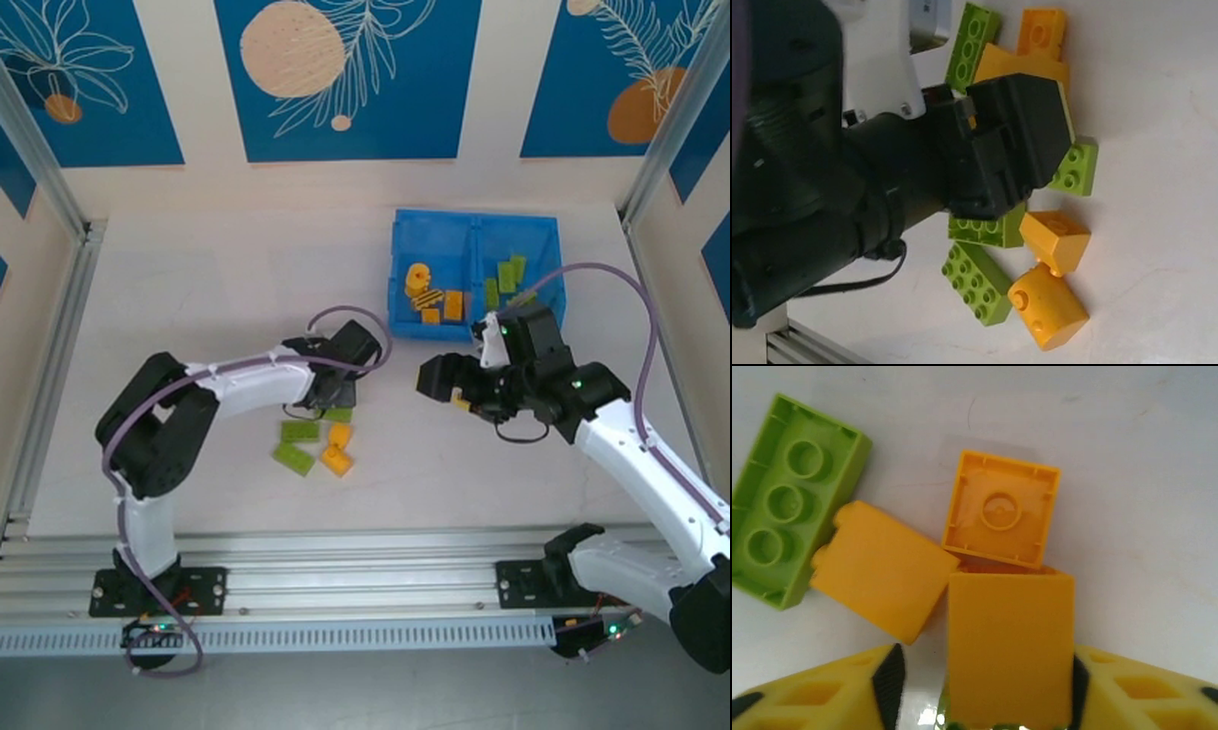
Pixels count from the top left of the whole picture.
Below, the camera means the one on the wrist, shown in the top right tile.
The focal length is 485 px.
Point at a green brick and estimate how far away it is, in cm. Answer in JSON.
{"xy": [977, 283], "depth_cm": 35.3}
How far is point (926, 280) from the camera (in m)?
0.431
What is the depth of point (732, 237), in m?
0.161
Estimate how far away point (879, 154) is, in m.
0.209
